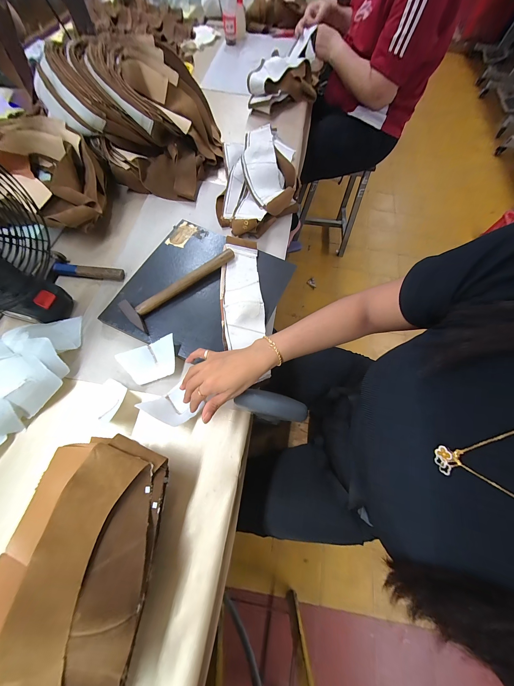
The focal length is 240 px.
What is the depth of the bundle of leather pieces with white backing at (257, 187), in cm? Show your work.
Opposite edges: (257, 128), (257, 237)
Real size ≈ 27.7 cm
Size in the image = 237 - 128 = 109 px
Distance = focal length * real size / size in the image = 240 * 27.7 / 109 = 61.0 cm
